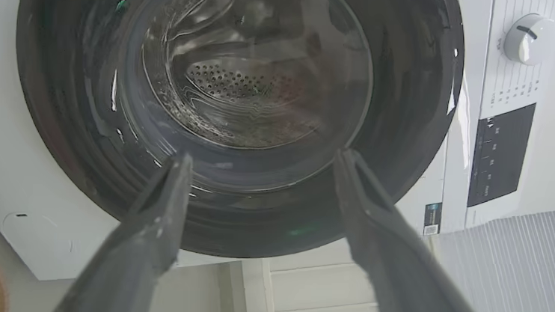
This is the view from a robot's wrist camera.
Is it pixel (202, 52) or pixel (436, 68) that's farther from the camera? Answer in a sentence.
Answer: Of pixel (202, 52) and pixel (436, 68), the one sitting further away is pixel (202, 52).
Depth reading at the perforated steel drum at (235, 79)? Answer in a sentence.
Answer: The perforated steel drum at (235, 79) appears at a camera distance of 51 centimeters.
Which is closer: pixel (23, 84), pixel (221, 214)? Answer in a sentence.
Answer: Looking at pixel (23, 84) and pixel (221, 214), what sits nearer the lens is pixel (23, 84).
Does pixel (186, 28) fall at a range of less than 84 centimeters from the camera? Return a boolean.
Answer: True
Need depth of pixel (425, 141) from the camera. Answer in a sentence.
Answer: In this image, the depth of pixel (425, 141) is roughly 44 centimeters.
